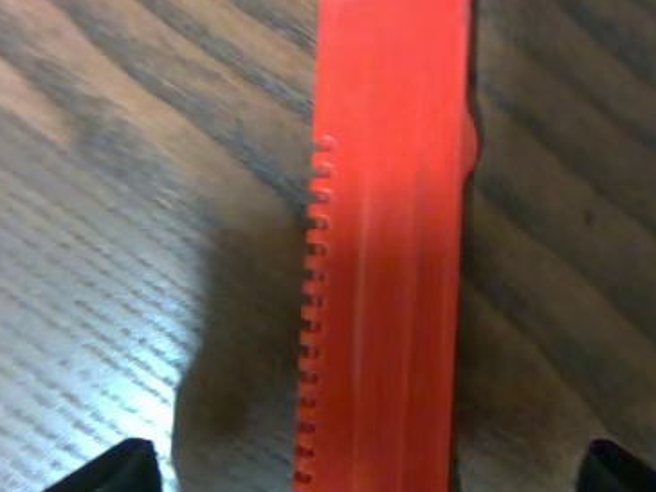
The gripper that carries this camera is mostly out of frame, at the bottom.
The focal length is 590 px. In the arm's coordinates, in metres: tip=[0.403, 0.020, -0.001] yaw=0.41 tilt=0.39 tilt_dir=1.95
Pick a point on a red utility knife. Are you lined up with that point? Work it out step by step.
Red utility knife: pixel (391, 159)
Spot straight below the gripper: (357, 473)
Gap right in the picture ≈ 0.005 m
Gap up in the picture ≈ 0.050 m
Picture right, in the arm's axes = (cos(yaw), sin(yaw)) = (cos(0.41), sin(0.41)) = (0.917, 0.399)
Picture up, in the arm's axes = (-sin(yaw), cos(yaw)) = (-0.399, 0.917)
Move = gap right × picture right + gap up × picture up = 0.005 × (0.917, 0.399) + 0.050 × (-0.399, 0.917) = (-0.015, 0.048) m
New position = tip + move = (0.403, 0.020) + (-0.015, 0.048) = (0.388, 0.068) m
Length of the move = √((-0.015)² + 0.048²) = 0.050 m
Lined up (within 0.02 m)? 0.050 ≥ 0.02, so no
